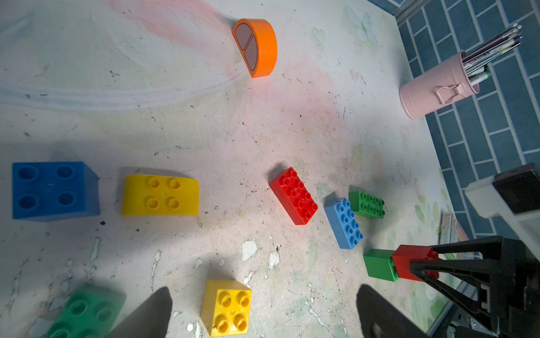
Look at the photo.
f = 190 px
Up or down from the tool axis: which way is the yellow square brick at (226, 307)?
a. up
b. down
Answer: b. down
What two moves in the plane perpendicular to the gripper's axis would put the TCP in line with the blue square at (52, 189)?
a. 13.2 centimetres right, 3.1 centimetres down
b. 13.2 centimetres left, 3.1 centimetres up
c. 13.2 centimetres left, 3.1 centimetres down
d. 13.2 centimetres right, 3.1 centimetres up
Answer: b. 13.2 centimetres left, 3.1 centimetres up
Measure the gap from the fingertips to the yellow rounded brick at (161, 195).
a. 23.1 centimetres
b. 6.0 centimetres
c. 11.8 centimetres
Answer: c. 11.8 centimetres
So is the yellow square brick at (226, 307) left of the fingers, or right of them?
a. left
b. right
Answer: a. left
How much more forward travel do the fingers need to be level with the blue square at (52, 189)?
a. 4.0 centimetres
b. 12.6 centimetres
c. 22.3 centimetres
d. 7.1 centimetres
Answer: a. 4.0 centimetres
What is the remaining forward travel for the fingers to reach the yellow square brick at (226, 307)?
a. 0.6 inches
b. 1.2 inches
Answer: b. 1.2 inches
